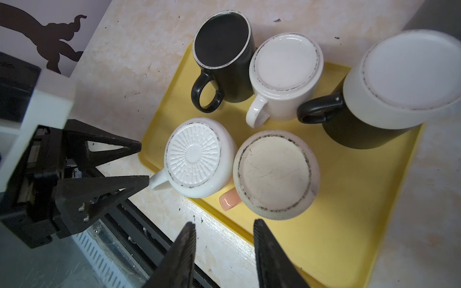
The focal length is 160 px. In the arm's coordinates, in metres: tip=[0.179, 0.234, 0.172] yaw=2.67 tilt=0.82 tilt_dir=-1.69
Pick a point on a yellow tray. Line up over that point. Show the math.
Yellow tray: at (329, 240)
Where the gripper would land: (247, 212)
Gap right in the image: about 0.083 m
Gap up in the image: about -0.038 m
Image right, in the arm's axes = (cos(yaw), sin(yaw)) = (cos(2.67), sin(2.67)) = (-0.891, 0.454)
Image up, in the arm's axes = (-sin(yaw), cos(yaw)) = (-0.454, -0.891)
Move = gap right * image right + gap up * image up = 0.083 * (-0.891, 0.454) + (-0.038) * (-0.454, -0.891) = (-0.057, 0.072) m
Target = tip + move = (0.179, 0.234) + (-0.057, 0.072) = (0.122, 0.306) m
Length of the move = sqrt((-0.057)^2 + 0.072^2) = 0.092 m
Lined up before moving (within 0.02 m)? 0.092 >= 0.02, so no
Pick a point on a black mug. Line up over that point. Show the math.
Black mug: at (223, 44)
Where the gripper would land: (247, 212)
Gap right in the image: about -0.018 m
Gap up in the image: about 0.184 m
Image right, in the arm's axes = (cos(yaw), sin(yaw)) = (cos(2.67), sin(2.67)) = (-0.891, 0.454)
Image up, in the arm's axes = (-sin(yaw), cos(yaw)) = (-0.454, -0.891)
Move = gap right * image right + gap up * image up = -0.018 * (-0.891, 0.454) + 0.184 * (-0.454, -0.891) = (-0.067, -0.172) m
Target = tip + move = (0.179, 0.234) + (-0.067, -0.172) = (0.112, 0.062) m
Length of the move = sqrt((-0.067)^2 + (-0.172)^2) = 0.185 m
Lined up before moving (within 0.02 m)? 0.185 >= 0.02, so no
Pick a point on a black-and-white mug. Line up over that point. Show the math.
Black-and-white mug: at (404, 82)
Where the gripper would land: (247, 212)
Gap right in the image: about 0.133 m
Gap up in the image: about 0.095 m
Image right, in the arm's axes = (cos(yaw), sin(yaw)) = (cos(2.67), sin(2.67)) = (-0.891, 0.454)
Image up, in the arm's axes = (-sin(yaw), cos(yaw)) = (-0.454, -0.891)
Move = gap right * image right + gap up * image up = 0.133 * (-0.891, 0.454) + 0.095 * (-0.454, -0.891) = (-0.162, -0.024) m
Target = tip + move = (0.179, 0.234) + (-0.162, -0.024) = (0.017, 0.210) m
Length of the move = sqrt((-0.162)^2 + (-0.024)^2) = 0.164 m
Lined up before moving (within 0.02 m)? 0.164 >= 0.02, so no
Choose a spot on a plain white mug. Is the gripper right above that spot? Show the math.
Plain white mug: at (287, 61)
Where the gripper would land: (247, 212)
Gap right in the image: about 0.054 m
Gap up in the image: about 0.152 m
Image right, in the arm's axes = (cos(yaw), sin(yaw)) = (cos(2.67), sin(2.67)) = (-0.891, 0.454)
Image up, in the arm's axes = (-sin(yaw), cos(yaw)) = (-0.454, -0.891)
Move = gap right * image right + gap up * image up = 0.054 * (-0.891, 0.454) + 0.152 * (-0.454, -0.891) = (-0.117, -0.111) m
Target = tip + move = (0.179, 0.234) + (-0.117, -0.111) = (0.062, 0.123) m
Length of the move = sqrt((-0.117)^2 + (-0.111)^2) = 0.161 m
Lined up (within 0.02 m)? 0.161 >= 0.02, so no
